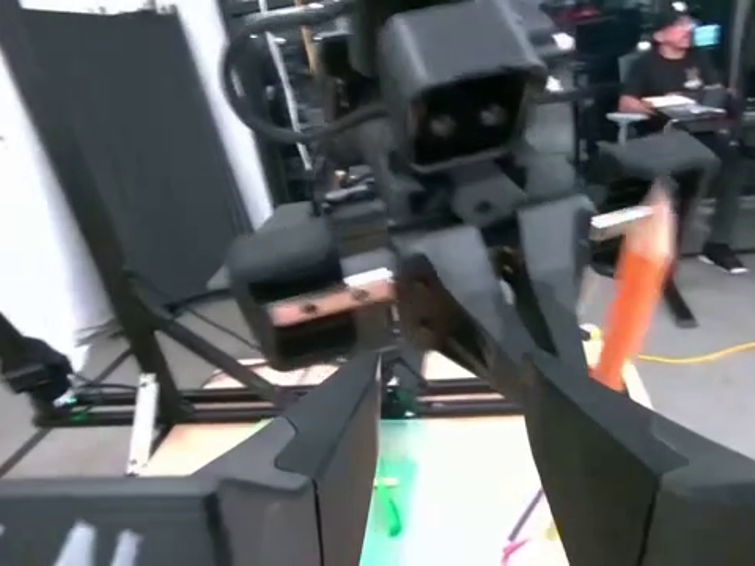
* **L/R of the orange pencil w.r.t. gripper:** Right
* **the orange pencil depth estimate:** 0.187 m
